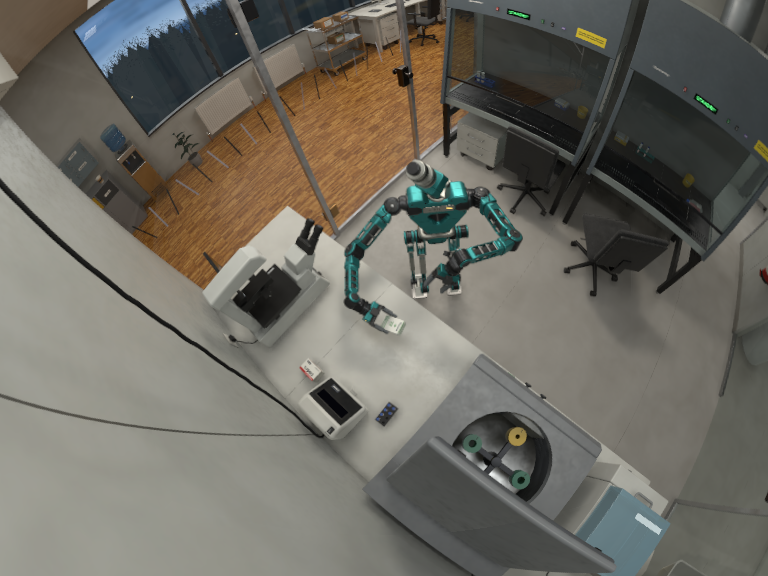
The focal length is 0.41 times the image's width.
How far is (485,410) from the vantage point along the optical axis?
3.509 ft

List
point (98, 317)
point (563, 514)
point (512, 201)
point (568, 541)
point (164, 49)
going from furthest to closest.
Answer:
point (164, 49), point (512, 201), point (563, 514), point (98, 317), point (568, 541)

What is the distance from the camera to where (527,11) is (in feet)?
4.46

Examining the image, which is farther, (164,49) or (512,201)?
(164,49)

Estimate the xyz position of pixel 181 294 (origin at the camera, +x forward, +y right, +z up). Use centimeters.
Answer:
(144.2, -108.0, -3.5)

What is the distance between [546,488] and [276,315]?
1410mm

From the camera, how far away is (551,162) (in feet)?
6.31

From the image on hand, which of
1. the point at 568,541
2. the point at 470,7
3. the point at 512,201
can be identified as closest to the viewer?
the point at 568,541

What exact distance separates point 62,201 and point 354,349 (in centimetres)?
152.8

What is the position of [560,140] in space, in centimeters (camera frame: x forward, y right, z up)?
(207.9, 142.8, 119.4)

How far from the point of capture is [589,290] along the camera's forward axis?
2.29m

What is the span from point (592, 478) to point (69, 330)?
74.59 inches

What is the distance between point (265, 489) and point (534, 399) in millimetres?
967

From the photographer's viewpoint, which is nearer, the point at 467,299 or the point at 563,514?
the point at 563,514

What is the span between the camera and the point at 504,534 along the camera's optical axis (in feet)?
1.92

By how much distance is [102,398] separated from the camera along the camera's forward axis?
0.40m

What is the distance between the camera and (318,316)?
1696mm

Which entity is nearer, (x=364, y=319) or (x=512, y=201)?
(x=364, y=319)

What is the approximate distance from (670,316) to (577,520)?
2.28 meters

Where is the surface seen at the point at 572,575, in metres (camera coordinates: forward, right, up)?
(0.897, 0.946, -1.443)

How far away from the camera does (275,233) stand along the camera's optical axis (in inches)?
78.48

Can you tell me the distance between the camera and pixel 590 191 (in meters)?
2.70

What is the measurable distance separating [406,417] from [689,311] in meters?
2.92
